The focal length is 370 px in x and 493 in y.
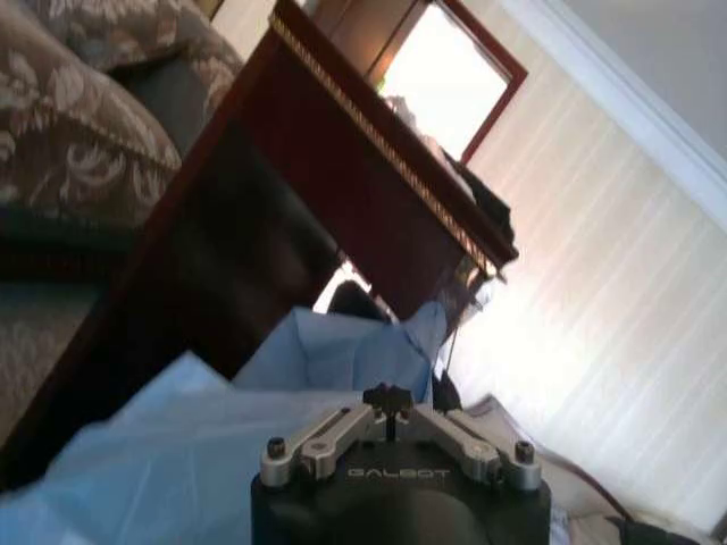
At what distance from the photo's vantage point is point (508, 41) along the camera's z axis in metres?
2.769

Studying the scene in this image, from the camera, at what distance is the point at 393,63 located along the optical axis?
2.948m

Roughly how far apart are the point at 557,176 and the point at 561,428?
1.376m

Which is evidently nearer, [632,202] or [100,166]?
[100,166]

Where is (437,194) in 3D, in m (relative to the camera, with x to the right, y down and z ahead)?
(0.102, -0.090, 0.548)

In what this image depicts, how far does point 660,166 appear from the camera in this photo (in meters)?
2.530

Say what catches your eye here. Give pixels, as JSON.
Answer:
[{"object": "bag", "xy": [172, 464]}]

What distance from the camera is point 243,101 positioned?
0.595m

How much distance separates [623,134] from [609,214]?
1.389 ft

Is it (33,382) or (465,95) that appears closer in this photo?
(33,382)

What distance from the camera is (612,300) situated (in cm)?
260.4

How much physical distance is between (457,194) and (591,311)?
2.572m

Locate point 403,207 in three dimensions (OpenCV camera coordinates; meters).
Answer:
(0.052, -0.077, 0.556)

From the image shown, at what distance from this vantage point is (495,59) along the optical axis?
2.764 meters

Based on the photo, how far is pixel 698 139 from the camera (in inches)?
96.75

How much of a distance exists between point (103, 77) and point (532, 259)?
8.568 feet

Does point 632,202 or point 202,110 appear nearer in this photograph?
point 202,110

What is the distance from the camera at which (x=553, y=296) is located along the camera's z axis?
2687 millimetres
